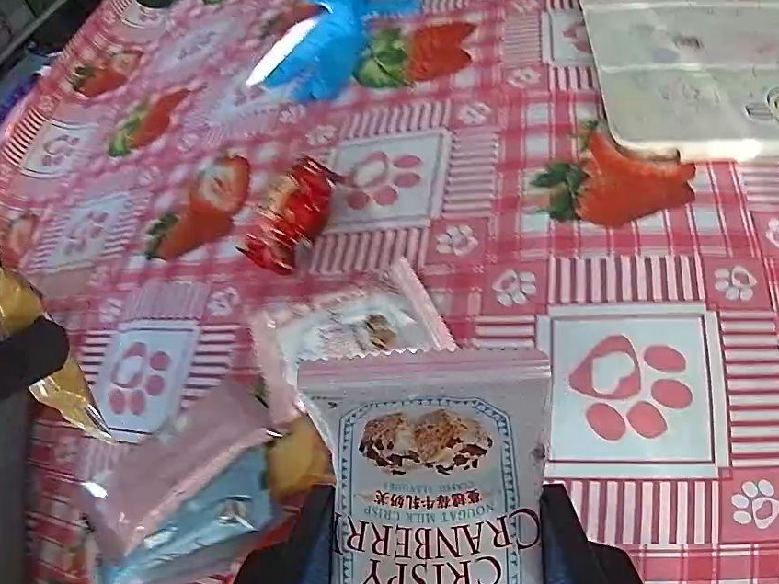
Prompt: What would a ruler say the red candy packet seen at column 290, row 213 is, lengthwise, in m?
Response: The real-world length of the red candy packet seen at column 290, row 213 comes to approximately 0.060 metres.

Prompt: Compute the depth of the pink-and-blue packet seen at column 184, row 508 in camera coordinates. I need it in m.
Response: The pink-and-blue packet seen at column 184, row 508 lies at roughly 0.204 metres from the camera.

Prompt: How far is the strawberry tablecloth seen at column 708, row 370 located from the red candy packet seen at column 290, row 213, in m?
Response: Taking depth into account, the strawberry tablecloth and the red candy packet seen at column 290, row 213 are 0.203 metres apart.

